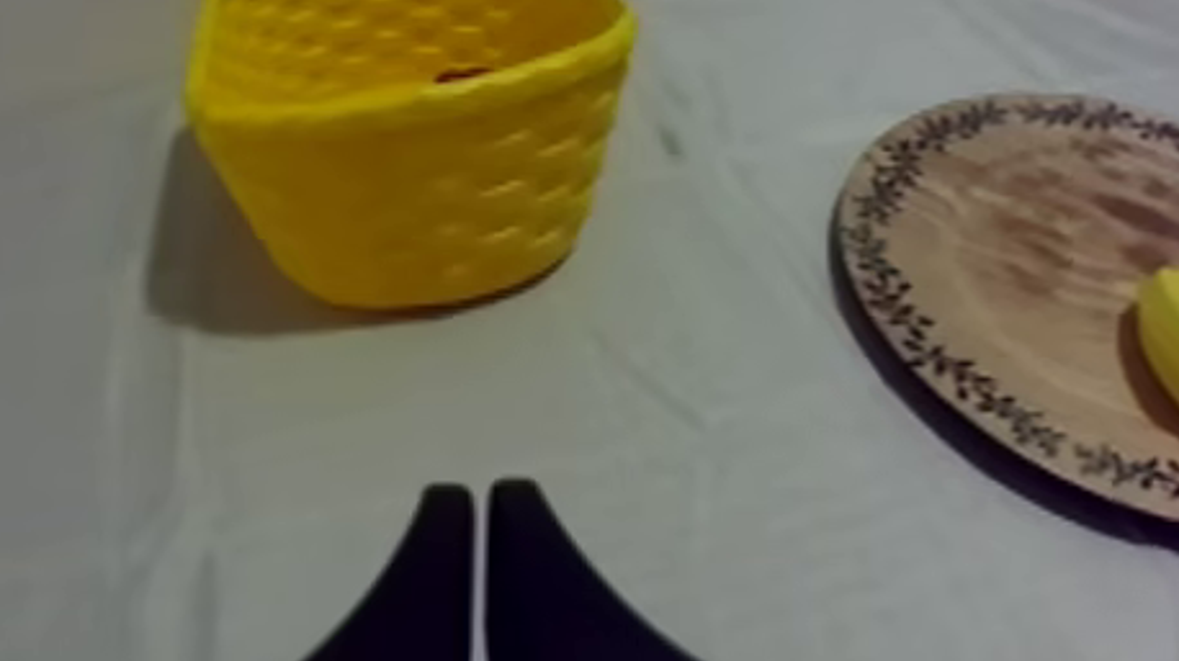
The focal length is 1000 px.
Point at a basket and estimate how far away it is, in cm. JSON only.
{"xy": [410, 109], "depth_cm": 36.9}
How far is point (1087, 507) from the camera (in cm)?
31.5
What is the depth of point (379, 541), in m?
0.351
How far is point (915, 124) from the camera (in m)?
0.503
